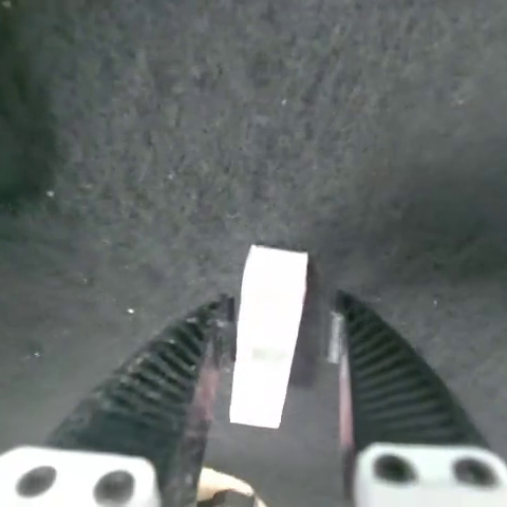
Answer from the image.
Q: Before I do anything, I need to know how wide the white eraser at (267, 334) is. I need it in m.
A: The white eraser at (267, 334): about 0.016 m.
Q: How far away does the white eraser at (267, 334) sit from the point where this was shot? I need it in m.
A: It's about 0.122 m away.
